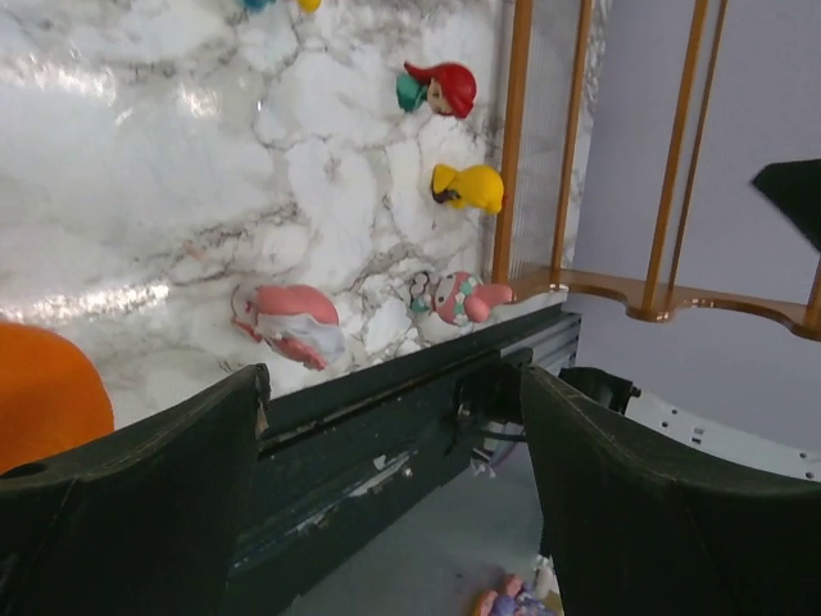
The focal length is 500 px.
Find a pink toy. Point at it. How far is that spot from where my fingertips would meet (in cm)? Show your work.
Where the fingertips would meet: at (392, 377), depth ≈ 14.9 cm
Pink toy: at (457, 295), depth ≈ 38.4 cm
Ahead = object depth − fingertip depth = 38.4 − 14.9 = 23.5 cm
Right of the fingertips ≈ 3.9 cm
Down from the fingertips ≈ -3.3 cm
Total distance = √(ahead² + right² + down²) = √(23.5² + 3.9² + (-3.3)²) = 24.0 cm
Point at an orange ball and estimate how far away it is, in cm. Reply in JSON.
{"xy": [55, 404], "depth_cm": 15.3}
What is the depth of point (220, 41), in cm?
23.4
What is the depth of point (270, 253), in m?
0.284
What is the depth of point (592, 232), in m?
0.797
